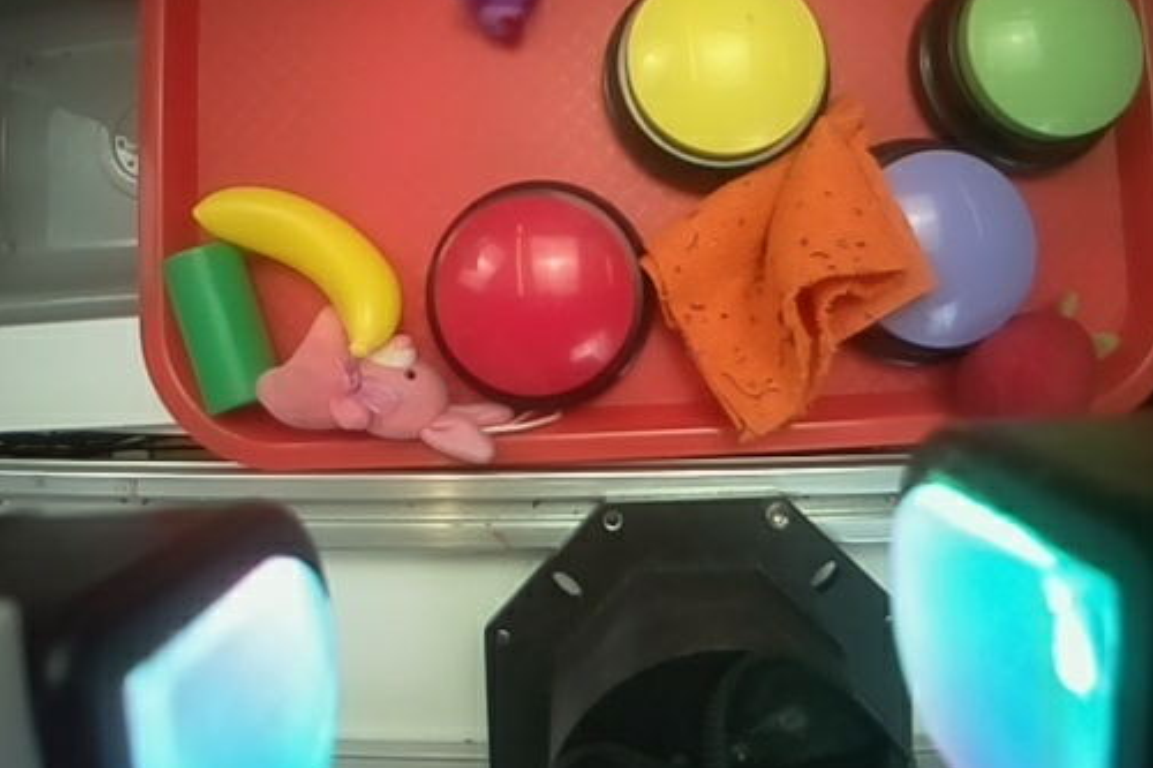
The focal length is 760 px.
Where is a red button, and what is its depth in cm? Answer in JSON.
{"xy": [538, 294], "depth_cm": 26.5}
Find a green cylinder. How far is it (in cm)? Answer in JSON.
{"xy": [220, 326], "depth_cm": 27.4}
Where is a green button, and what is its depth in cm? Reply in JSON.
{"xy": [1045, 51], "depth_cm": 27.5}
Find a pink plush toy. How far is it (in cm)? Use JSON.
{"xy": [377, 388], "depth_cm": 26.9}
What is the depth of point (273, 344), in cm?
29.1
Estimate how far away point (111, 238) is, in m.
0.307
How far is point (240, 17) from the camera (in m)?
0.302
